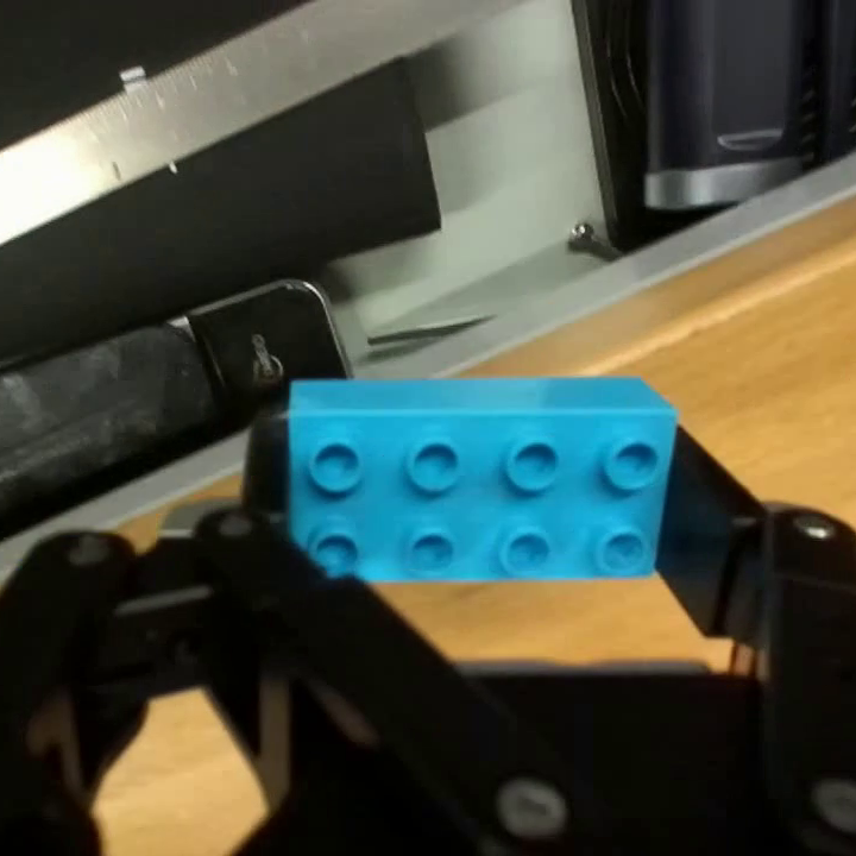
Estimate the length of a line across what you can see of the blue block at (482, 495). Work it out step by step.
Real size ≈ 3.5 cm
Edges: (481, 380), (483, 581)
Size in the image = sqrt((483 - 481)^2 + (581 - 380)^2) = 201 px
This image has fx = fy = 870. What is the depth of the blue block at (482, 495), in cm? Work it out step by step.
Distance from the camera = focal length * real size / size in the image = 870 * 3.5 / 201 = 15.1 cm
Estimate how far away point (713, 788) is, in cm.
7.9
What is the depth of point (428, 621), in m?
0.233
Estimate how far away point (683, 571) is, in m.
0.147
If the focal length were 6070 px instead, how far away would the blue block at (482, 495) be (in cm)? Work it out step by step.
Distance from the camera = focal length * real size / size in the image = 6070 * 3.5 / 201 = 105.7 cm
